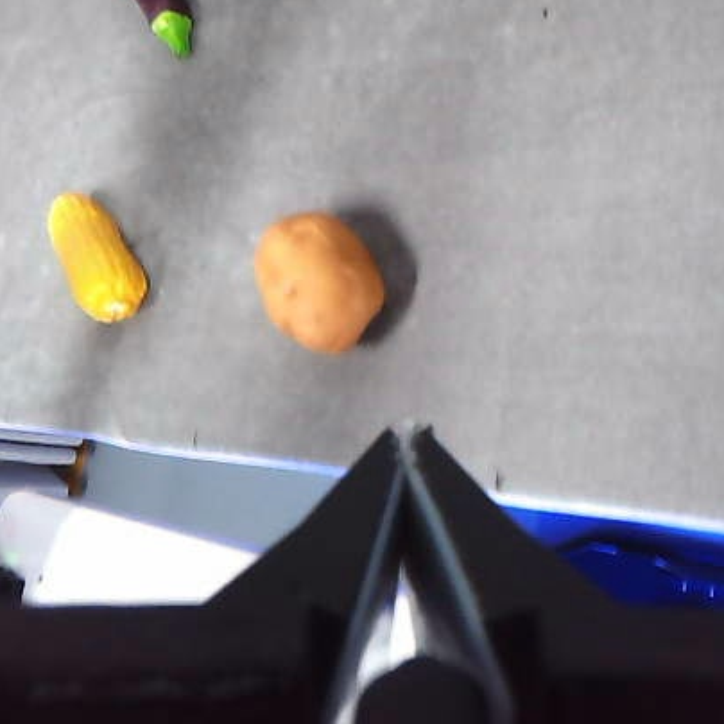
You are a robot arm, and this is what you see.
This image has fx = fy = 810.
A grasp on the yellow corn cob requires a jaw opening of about 4.4 cm.
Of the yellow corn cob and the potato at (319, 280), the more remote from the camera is the yellow corn cob.
